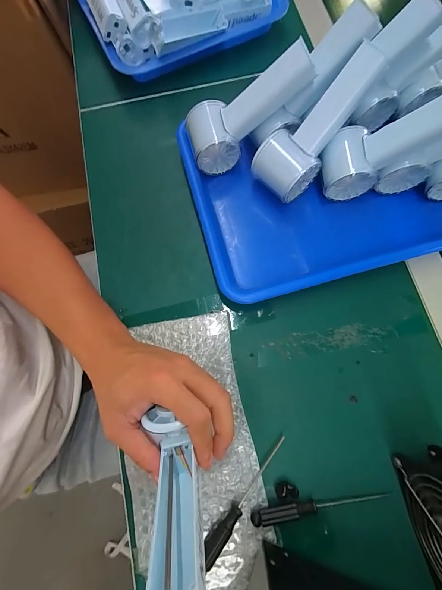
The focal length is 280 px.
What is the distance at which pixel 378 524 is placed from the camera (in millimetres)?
261

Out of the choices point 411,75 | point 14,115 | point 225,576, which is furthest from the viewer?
point 14,115

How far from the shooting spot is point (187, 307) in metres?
0.32

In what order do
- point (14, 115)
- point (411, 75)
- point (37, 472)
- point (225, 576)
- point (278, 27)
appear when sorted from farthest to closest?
point (14, 115), point (278, 27), point (37, 472), point (411, 75), point (225, 576)

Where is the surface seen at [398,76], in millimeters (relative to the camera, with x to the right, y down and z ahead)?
(193, -237, 304)

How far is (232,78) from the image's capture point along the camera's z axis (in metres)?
0.40

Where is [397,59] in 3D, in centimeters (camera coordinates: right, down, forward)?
(18.0, -24.0, 28.6)

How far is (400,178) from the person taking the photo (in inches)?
12.15

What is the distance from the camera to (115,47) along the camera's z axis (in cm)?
37.3

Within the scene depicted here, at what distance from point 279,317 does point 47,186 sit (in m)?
0.66

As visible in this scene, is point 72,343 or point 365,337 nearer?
point 72,343

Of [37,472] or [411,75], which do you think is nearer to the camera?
[411,75]

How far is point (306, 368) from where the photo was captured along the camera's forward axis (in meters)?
0.29

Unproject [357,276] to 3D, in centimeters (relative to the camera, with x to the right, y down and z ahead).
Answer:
(15.4, -2.0, 31.5)

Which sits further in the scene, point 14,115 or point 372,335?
point 14,115

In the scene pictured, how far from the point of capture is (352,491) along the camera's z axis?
0.26 m

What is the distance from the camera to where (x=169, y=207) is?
1.161 ft

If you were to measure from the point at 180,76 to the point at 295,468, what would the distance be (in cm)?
50.7

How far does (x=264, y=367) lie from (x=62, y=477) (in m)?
0.36

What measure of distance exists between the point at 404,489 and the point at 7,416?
14.97 inches

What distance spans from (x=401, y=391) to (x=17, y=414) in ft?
1.29

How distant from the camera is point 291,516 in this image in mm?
248

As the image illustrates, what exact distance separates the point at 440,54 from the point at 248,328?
354 mm
